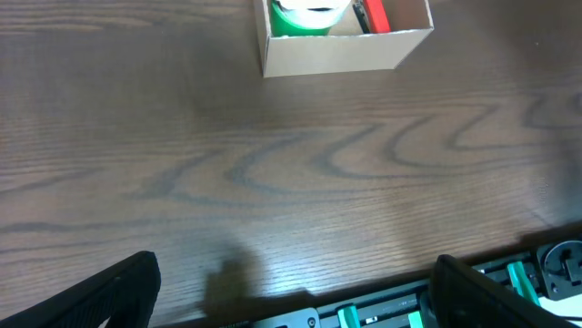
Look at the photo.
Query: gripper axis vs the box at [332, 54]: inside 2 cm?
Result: No.
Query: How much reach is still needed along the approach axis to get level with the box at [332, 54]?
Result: 30.4 cm.
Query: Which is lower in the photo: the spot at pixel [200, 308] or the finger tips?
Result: The spot at pixel [200, 308].
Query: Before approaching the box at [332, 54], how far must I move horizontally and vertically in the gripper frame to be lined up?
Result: Right by 4.6 cm, up by 3.5 cm.
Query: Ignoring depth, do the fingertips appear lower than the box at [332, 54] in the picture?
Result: Yes.
